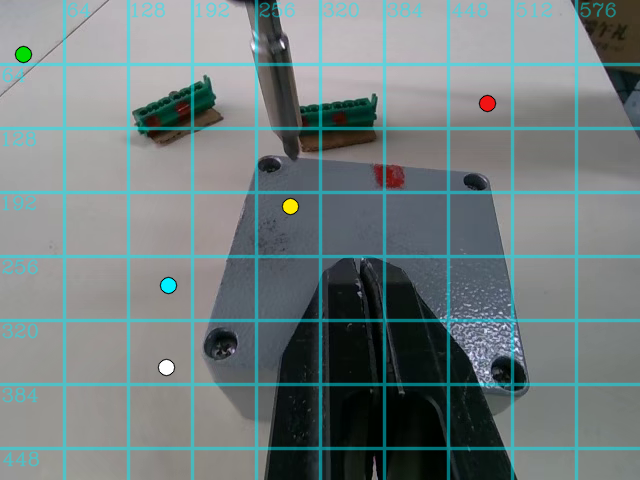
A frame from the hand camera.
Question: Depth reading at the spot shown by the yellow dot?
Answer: 0.119 meters

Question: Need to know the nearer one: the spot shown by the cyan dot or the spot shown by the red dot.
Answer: The spot shown by the cyan dot

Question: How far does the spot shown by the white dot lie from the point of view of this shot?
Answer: 0.141 meters

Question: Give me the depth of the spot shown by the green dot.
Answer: 0.267 meters

